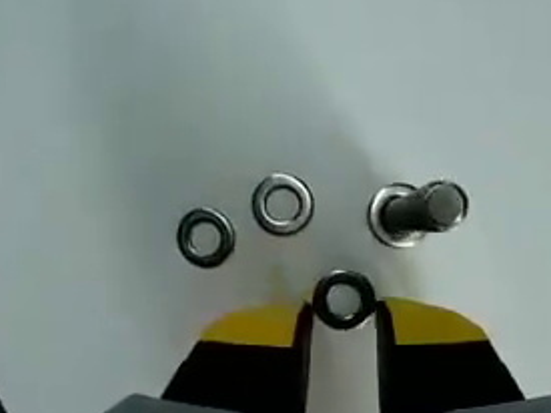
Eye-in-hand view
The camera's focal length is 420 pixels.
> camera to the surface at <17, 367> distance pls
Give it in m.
Maybe 0.148 metres.
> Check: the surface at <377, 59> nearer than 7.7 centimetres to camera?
no
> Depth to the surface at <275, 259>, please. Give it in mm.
The surface at <275, 259> sits about 137 millimetres away.
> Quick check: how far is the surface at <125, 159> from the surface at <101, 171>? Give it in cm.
roughly 1.1 centimetres
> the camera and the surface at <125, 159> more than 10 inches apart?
no
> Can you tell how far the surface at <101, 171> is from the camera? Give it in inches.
I'd say 5.8 inches.
